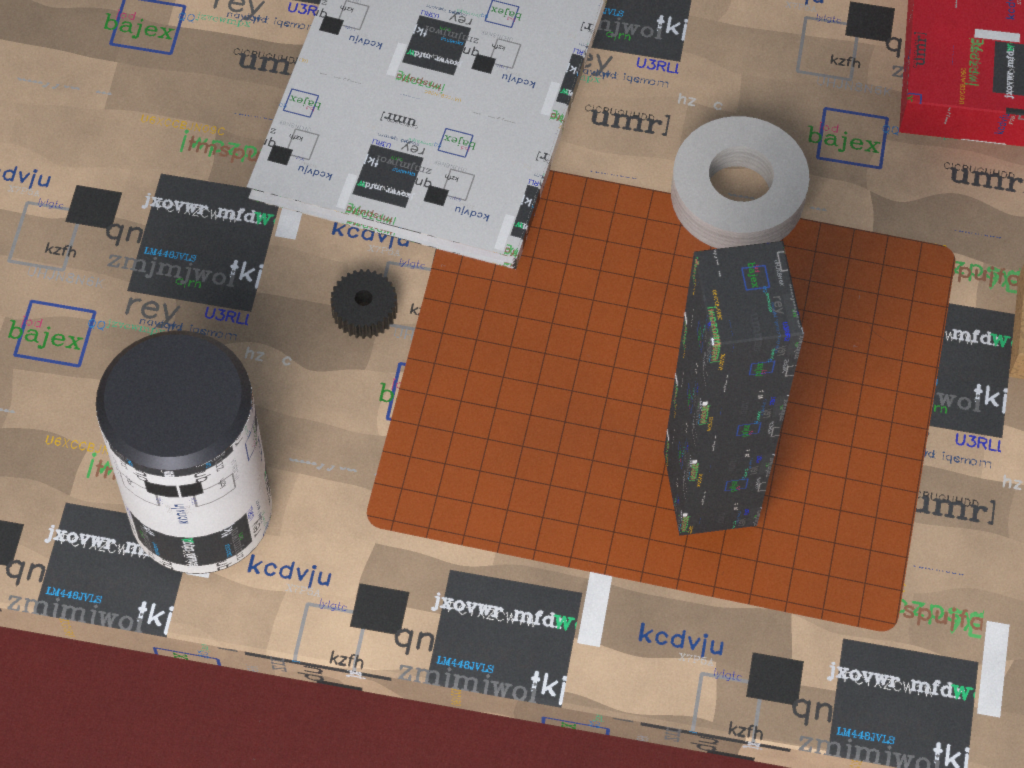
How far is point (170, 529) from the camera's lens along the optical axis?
1.105 meters

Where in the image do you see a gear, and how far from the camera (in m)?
(368,314), 1.201 m

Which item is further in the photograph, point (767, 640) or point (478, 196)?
point (478, 196)

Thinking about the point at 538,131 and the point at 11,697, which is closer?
the point at 538,131

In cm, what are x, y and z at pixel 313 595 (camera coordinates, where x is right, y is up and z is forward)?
(-9.1, -9.7, 114.9)

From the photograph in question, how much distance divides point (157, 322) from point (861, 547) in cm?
35.3

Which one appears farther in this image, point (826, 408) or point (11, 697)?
point (11, 697)

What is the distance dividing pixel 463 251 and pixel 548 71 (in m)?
0.108

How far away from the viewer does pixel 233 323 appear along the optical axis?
1.212m

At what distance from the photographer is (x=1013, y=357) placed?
1.197 metres

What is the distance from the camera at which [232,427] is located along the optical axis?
1053 mm

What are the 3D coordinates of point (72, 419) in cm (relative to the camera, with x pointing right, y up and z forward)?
(-20.8, -1.7, 118.8)

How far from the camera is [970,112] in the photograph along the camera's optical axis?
1.240 meters

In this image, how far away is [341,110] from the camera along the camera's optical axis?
1.253m

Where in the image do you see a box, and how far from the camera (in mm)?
(731, 385), 1027 mm

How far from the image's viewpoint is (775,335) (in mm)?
994

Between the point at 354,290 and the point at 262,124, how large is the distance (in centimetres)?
11.4

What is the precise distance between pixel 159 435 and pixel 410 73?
0.294 meters

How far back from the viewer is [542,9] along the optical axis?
1281 mm
